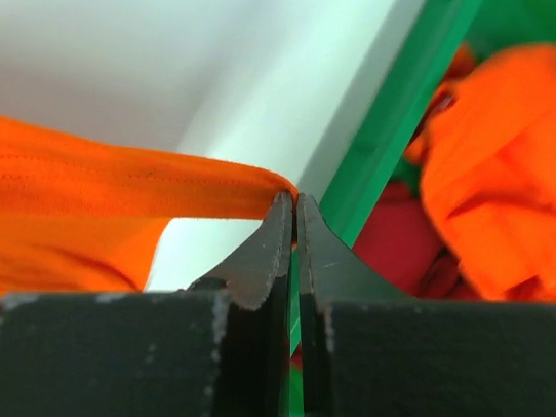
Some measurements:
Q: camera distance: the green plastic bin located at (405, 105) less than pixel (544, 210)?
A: yes
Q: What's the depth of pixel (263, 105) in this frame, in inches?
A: 10.2 in
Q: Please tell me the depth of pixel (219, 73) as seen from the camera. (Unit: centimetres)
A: 24.6 cm
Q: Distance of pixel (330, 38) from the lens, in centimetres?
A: 26.8 cm
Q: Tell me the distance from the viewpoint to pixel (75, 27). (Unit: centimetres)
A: 21.4 cm
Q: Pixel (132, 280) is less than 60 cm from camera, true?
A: yes
